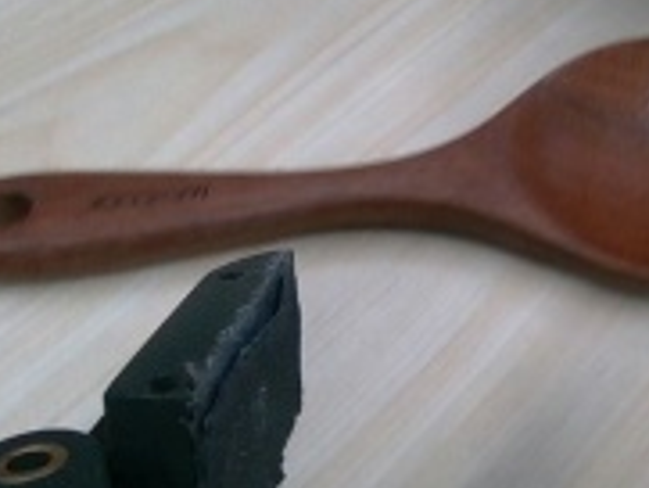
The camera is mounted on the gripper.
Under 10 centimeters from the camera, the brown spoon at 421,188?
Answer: No.
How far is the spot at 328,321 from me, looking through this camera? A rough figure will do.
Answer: Approx. 17 centimeters.
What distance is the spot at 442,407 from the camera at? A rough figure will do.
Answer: Approx. 16 centimeters.
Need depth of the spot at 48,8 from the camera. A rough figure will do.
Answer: Approx. 23 centimeters.
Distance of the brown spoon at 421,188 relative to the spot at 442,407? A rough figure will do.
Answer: Approx. 5 centimeters.
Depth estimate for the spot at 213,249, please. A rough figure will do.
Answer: Approx. 18 centimeters.
